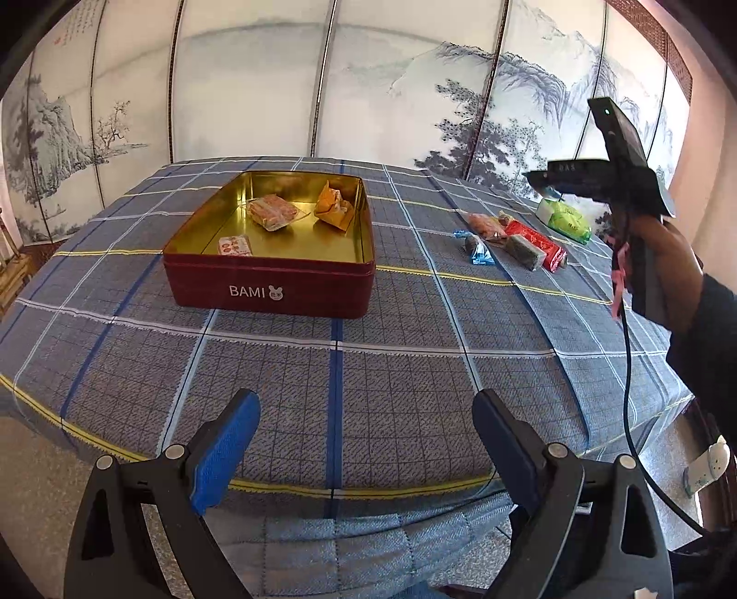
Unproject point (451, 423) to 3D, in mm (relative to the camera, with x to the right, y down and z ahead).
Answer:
(57, 73, 174)

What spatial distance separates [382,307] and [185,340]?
0.547ft

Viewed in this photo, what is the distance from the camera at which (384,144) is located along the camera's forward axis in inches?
29.86

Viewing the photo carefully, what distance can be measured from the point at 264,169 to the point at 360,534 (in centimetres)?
63.2

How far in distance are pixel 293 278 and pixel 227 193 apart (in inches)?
8.11

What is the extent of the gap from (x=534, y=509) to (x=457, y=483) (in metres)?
0.11

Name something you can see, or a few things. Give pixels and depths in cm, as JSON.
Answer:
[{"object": "checked tablecloth", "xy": [415, 360], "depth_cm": 21.0}, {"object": "grey block", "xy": [523, 251], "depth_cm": 36.3}, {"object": "red tin", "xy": [272, 281], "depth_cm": 20.0}]

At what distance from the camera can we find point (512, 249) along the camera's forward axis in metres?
0.38

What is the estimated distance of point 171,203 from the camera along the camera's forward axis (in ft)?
1.19

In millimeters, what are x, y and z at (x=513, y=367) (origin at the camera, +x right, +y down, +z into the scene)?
(127, 46, 219)

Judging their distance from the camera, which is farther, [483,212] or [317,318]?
[483,212]

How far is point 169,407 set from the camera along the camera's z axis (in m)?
0.14

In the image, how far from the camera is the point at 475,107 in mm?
662

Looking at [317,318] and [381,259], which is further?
[381,259]

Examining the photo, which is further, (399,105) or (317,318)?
(399,105)

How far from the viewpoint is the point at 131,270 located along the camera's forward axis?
0.23 metres

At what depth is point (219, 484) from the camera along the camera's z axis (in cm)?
6.6

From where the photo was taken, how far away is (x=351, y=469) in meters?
0.14
